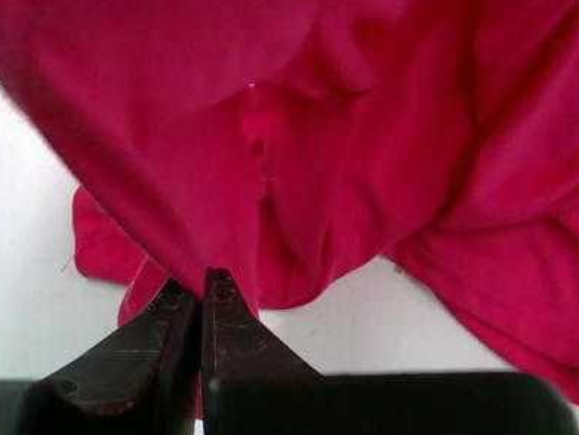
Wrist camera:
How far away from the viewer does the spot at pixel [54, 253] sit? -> 349 millimetres.
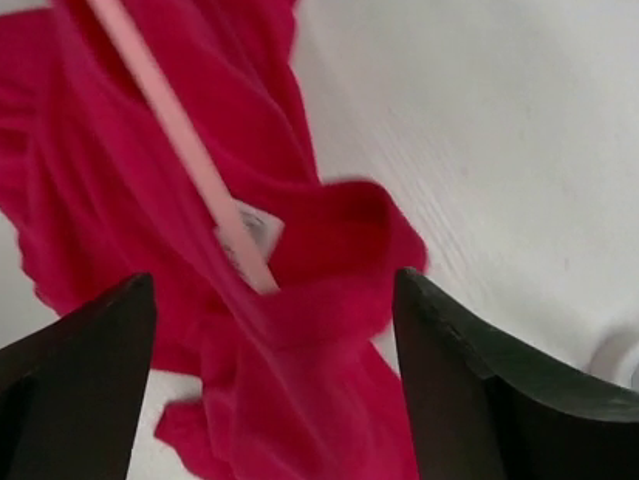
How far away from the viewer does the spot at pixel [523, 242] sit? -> 398 millimetres.
